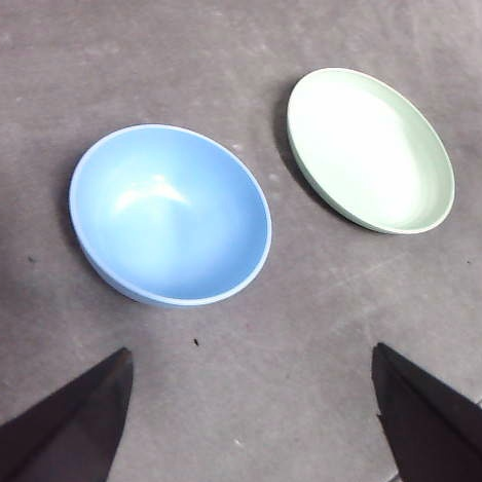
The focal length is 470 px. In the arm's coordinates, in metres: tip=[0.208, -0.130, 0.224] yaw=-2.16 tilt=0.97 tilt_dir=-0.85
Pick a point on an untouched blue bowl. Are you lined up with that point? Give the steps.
Untouched blue bowl: pixel (171, 214)
Going straight down, the gripper lands at: (135, 466)
Gap right in the image ≈ 0.000 m
Gap up in the image ≈ 0.175 m
Image right, in the arm's axes = (cos(yaw), sin(yaw)) = (cos(-2.16), sin(-2.16)) = (-0.556, -0.831)
Image up, in the arm's axes = (-sin(yaw), cos(yaw)) = (0.831, -0.556)
Move = gap right · image right + gap up · image up = 0.000 · (-0.556, -0.831) + 0.175 · (0.831, -0.556) = (0.145, -0.097) m
Goal = tip + move = (0.208, -0.130) + (0.145, -0.097) = (0.353, -0.227) m
Distance to move = √(0.145² + (-0.097)²) = 0.174 m
Lined up (within 0.02 m)? 0.174 ≥ 0.02, so no
